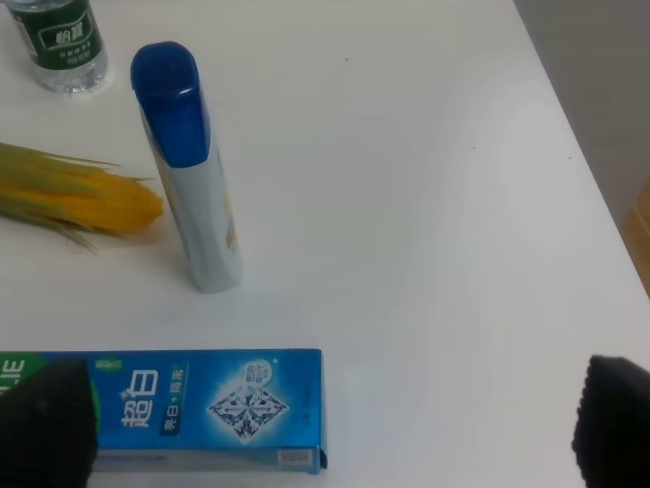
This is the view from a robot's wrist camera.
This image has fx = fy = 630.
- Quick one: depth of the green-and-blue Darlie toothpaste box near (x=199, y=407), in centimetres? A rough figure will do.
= 35
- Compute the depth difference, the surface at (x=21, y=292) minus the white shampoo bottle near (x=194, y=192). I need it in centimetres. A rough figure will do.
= 9
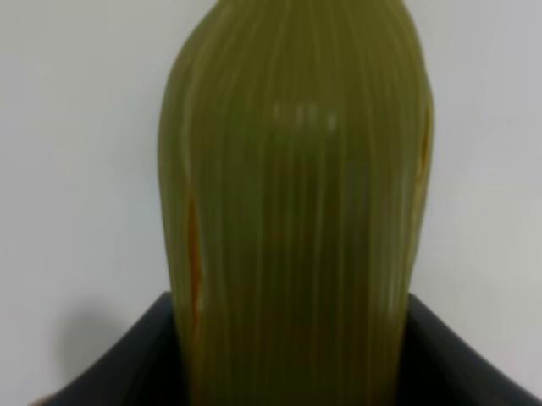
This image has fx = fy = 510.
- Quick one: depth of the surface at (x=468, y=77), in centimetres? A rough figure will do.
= 30
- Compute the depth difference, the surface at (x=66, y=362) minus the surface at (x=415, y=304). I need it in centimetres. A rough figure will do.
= 24
